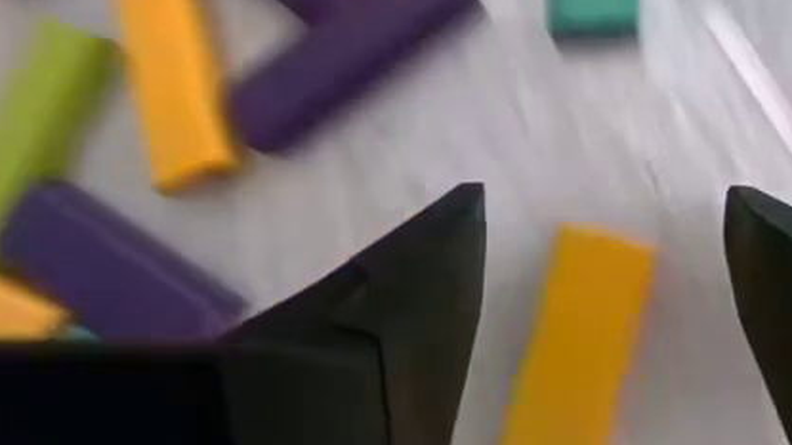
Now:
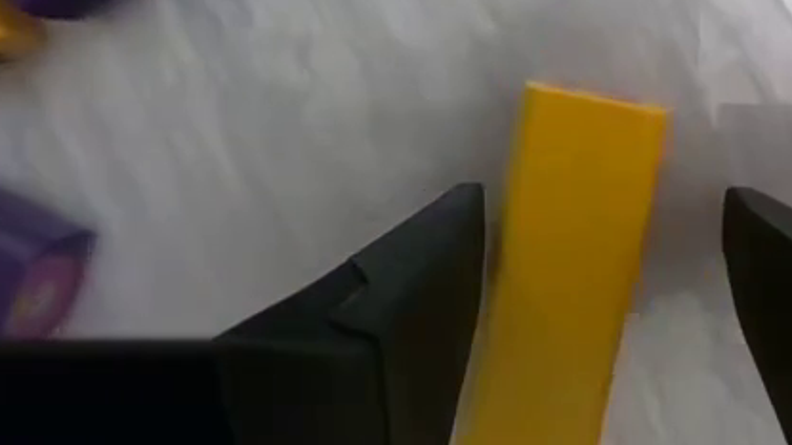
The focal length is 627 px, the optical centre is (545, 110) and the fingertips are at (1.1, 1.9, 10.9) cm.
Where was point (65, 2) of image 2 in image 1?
[275, 143]
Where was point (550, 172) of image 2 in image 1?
[572, 284]
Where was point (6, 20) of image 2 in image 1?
[233, 151]
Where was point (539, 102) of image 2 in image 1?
[568, 238]
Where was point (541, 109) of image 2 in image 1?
[569, 243]
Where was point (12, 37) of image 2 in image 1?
[233, 162]
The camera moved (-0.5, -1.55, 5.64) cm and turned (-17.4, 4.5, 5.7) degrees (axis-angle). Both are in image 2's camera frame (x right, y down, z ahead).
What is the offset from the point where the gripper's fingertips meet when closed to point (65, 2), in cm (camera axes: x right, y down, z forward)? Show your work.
Same point in image 1: (275, 143)
Lens distortion: small
Without the rotation = (275, 143) rotated by (17.4, -4.5, -5.7) degrees = (202, -22)
Shift in x = 202 - 65 = 137 px
Pixels from centre = 202 - 545 = -343 px
Depth = (focal length * move right - pixels from centre * move ahead) / shift = (627 * (-0.5) - (-343) * 5.64) / 137 = (-313.5 - (-1934.52)) / 137 = 1621.02 / 137 = 11.8 cm
Right of the camera ~ -9.2 cm
Down from the camera ~ -2.1 cm
Offset = (right, down, depth) - fingertips = (-9.2, -2.1, 11.8) - (1.1, 1.9, 10.9) = (-10.3, -4.0, 0.9) cm
Between the fingers? no
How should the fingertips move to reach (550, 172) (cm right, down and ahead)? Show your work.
Same point in image 1: (572, 284)
Lens distortion: small
Without the rotation = (572, 284) rotated by (17.4, -4.5, -5.7) degrees = (530, 88)
Shift in y = 88 - 172 = -84 px
Pixels from centre = 88 - 110 = -22 px
Depth = (focal length * move down - pixels from centre * move ahead) / shift = (627 * (-1.55) - (-22) * 5.64) / (-84) = (-971.85 - (-124.08)) / (-84) = -847.77 / (-84) = 10.1 cm
Right of the camera = (x - centre x) * depth / focal length = (550 - 545) * 10.1 / 627 = 0.1 cm
Down from the camera = (y - centre y) * depth / focal length = (172 - 110) * 10.1 / 627 = 1.0 cm
Offset = (right, down, depth) - fingertips = (0.1, 1.0, 10.1) - (1.1, 1.9, 10.9) = (-1.0, -0.9, -0.8) cm
Between the fingers? maybe
